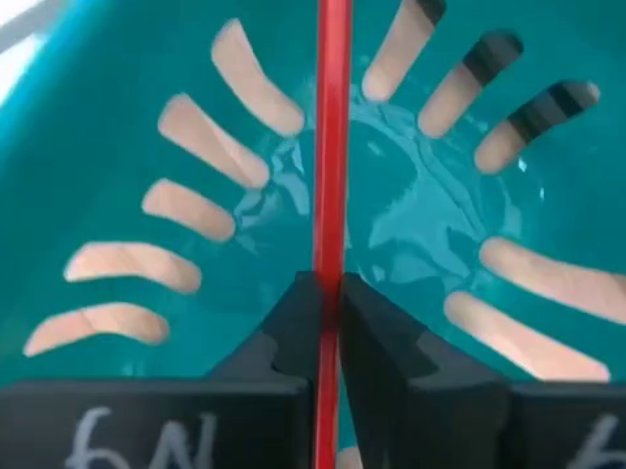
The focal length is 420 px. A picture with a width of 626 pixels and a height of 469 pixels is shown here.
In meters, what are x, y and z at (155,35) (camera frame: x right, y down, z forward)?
(-0.036, -0.045, 0.093)

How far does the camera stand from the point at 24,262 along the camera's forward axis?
97mm

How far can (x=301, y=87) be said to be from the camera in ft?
0.534

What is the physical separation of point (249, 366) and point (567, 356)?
15.1 cm

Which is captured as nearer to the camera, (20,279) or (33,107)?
(33,107)

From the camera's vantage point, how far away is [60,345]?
13.4 centimetres

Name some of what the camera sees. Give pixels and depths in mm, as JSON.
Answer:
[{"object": "red pencil", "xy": [331, 130], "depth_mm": 94}]

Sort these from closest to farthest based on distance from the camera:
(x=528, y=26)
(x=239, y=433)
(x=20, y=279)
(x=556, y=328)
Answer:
1. (x=239, y=433)
2. (x=20, y=279)
3. (x=528, y=26)
4. (x=556, y=328)

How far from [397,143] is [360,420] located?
115mm

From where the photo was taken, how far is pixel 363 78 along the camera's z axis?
0.166 metres

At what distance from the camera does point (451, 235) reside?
0.562 ft

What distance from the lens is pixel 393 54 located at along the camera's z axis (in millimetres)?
165

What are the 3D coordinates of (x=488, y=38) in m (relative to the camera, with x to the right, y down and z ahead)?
(0.055, -0.062, 0.136)

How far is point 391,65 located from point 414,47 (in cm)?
1.1

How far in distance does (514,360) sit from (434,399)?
0.133 m

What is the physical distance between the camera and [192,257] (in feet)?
0.559

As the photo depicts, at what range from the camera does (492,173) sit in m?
0.168

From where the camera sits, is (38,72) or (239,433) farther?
(38,72)
